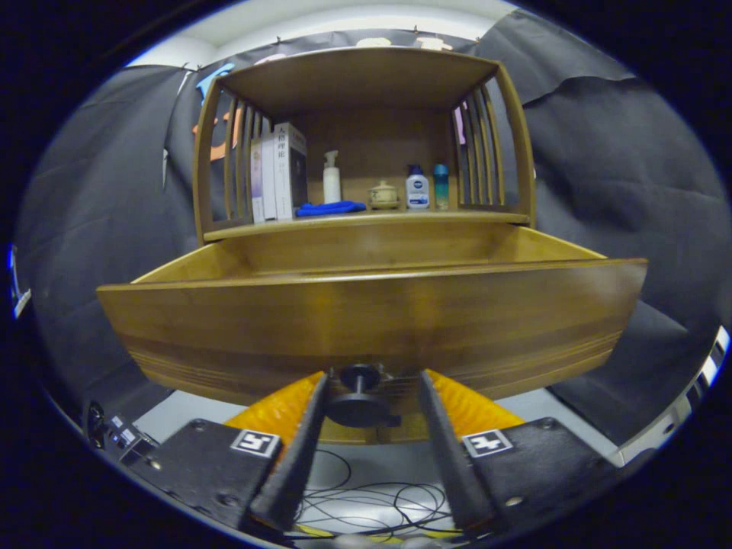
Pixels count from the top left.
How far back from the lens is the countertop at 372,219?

about 32 cm

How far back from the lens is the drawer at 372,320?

about 13 cm

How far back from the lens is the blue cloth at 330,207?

about 53 cm

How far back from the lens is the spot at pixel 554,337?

about 13 cm

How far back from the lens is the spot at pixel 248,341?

about 13 cm

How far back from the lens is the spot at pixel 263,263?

about 40 cm

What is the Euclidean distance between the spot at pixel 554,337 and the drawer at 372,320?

about 13 cm

